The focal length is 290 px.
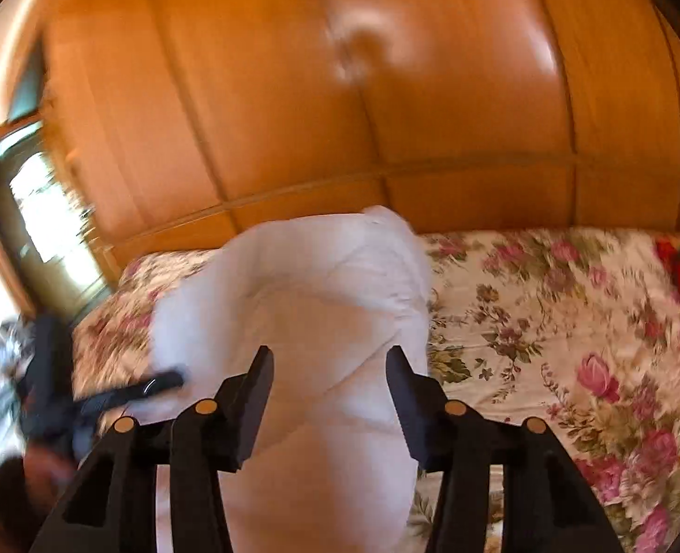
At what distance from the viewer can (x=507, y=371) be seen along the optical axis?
10.71 inches

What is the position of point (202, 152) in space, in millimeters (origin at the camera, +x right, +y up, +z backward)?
(-324, 298, -582)

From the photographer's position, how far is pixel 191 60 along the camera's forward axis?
43.4 cm

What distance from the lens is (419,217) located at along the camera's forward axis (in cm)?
53.7

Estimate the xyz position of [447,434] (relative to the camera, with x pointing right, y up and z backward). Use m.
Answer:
(0.030, -0.043, -0.067)

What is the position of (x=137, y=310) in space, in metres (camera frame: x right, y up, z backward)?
(-0.574, -0.093, -0.666)

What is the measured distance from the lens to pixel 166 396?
21.5 centimetres

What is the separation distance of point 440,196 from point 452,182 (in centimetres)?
3.6

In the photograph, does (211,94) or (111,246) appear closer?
(211,94)

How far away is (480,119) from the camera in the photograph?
0.391 m

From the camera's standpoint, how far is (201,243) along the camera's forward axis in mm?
762

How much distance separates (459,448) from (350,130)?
1.701ft

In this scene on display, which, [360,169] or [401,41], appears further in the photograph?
[360,169]

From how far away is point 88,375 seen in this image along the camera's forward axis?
0.463 m

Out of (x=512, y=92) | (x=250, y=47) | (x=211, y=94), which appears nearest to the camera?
(x=512, y=92)

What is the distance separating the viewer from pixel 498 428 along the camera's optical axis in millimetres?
67

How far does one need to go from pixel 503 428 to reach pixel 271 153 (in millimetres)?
594

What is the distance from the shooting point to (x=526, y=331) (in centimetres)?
30.8

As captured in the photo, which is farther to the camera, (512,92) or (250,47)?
(250,47)

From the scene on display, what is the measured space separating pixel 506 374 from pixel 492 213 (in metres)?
0.326

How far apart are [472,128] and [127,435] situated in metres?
0.542

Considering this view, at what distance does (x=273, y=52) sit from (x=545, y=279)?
0.612 m

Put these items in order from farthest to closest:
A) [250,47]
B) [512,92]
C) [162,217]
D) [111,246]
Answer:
[111,246]
[162,217]
[250,47]
[512,92]
